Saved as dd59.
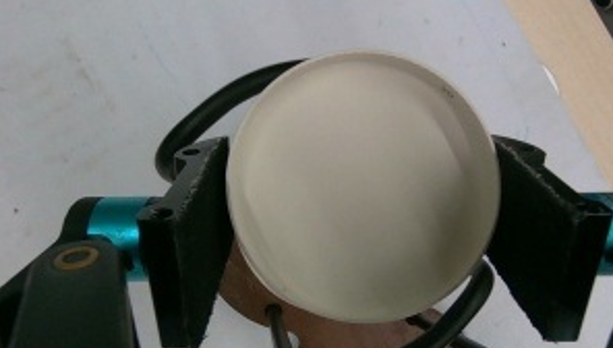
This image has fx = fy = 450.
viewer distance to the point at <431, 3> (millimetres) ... 277
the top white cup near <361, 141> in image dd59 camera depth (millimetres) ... 98
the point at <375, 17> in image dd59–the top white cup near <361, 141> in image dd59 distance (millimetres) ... 196
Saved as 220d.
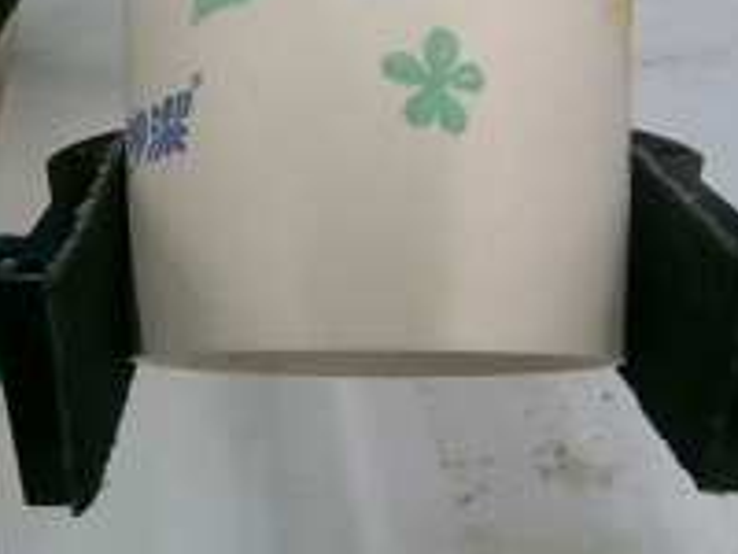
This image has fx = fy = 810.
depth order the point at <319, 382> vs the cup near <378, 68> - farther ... point at <319, 382>
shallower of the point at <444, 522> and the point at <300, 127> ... point at <300, 127>
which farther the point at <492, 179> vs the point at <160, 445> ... point at <160, 445>
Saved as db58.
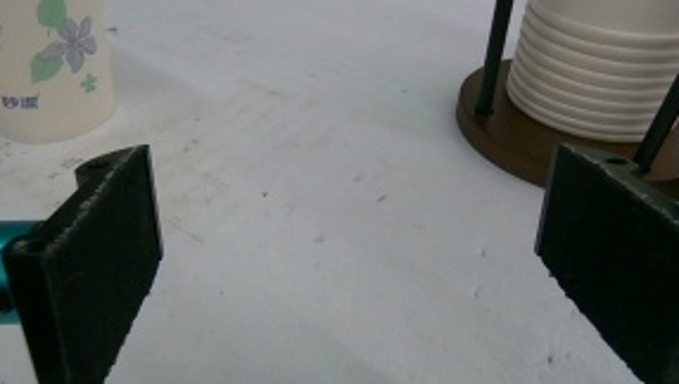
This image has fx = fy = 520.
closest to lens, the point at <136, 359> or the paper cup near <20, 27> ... point at <136, 359>
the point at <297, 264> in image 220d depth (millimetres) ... 79
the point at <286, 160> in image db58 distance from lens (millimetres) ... 216
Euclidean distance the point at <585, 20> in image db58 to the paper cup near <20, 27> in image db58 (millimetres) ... 207
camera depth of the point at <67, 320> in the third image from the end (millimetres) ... 59
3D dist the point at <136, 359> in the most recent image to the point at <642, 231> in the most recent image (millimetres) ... 125
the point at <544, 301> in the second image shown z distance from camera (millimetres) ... 83
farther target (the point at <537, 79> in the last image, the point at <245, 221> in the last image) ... point at <537, 79> in the last image
